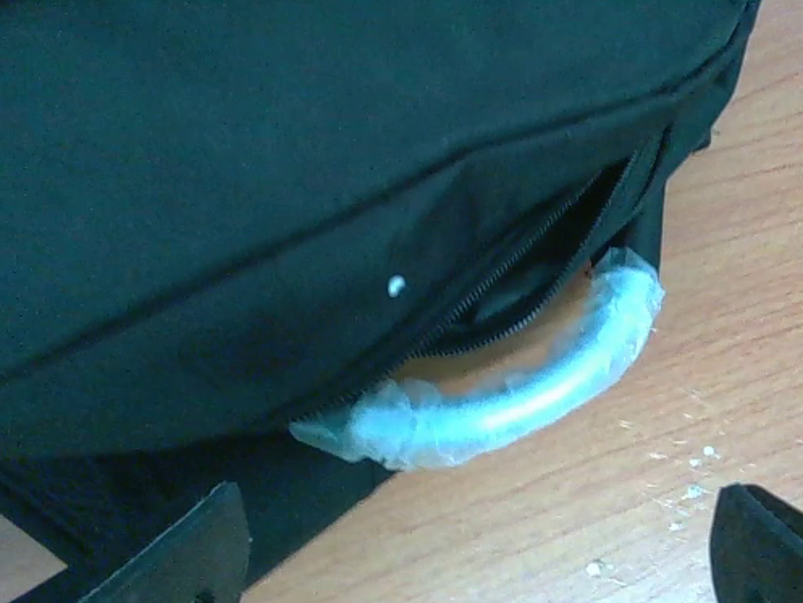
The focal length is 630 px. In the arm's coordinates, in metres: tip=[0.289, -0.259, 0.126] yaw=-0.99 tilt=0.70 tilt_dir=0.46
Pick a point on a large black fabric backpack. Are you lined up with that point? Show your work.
Large black fabric backpack: pixel (293, 147)
Going straight down, the gripper lands at: (444, 491)
Offset right in the picture ≈ -0.042 m
Offset up in the picture ≈ 0.084 m
Picture right, in the arm's axes = (cos(yaw), sin(yaw)) = (cos(-0.99), sin(-0.99)) = (0.549, -0.836)
Picture up, in the arm's axes = (-sin(yaw), cos(yaw)) = (0.836, 0.549)
Move = offset right × picture right + offset up × picture up = -0.042 × (0.549, -0.836) + 0.084 × (0.836, 0.549) = (0.047, 0.081) m
New position = tip + move = (0.289, -0.259) + (0.047, 0.081) = (0.336, -0.178) m
Length of the move = √(0.047² + 0.081²) = 0.094 m
Lined up (within 0.02 m)? 0.094 ≥ 0.02, so no
